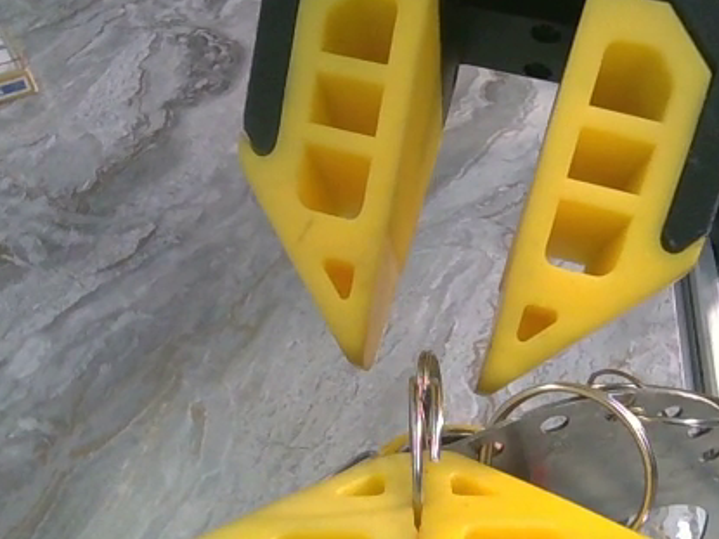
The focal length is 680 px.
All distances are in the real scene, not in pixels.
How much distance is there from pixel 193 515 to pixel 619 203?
8.48 inches

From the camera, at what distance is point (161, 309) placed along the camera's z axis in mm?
332

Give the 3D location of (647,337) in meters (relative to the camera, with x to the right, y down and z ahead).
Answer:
(0.129, 0.030, 0.299)

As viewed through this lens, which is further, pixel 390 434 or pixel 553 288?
pixel 390 434

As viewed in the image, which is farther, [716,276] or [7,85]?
[7,85]

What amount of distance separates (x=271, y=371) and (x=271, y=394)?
12 mm

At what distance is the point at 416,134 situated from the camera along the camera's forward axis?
0.370 feet

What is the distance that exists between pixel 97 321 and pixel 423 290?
0.155 meters

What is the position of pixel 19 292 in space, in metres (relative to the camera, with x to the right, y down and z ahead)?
(-0.167, 0.011, 0.346)

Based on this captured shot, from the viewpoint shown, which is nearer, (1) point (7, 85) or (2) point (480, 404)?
(2) point (480, 404)

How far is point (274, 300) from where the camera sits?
0.331 m

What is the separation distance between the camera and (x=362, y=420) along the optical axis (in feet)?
0.923

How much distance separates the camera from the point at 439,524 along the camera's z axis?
72mm

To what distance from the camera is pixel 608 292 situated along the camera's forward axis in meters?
0.097

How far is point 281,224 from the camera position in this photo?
10.6cm

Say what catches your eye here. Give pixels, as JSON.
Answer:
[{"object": "keyring", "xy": [427, 402]}]

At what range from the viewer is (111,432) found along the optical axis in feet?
0.940

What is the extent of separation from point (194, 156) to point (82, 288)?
11.2 cm
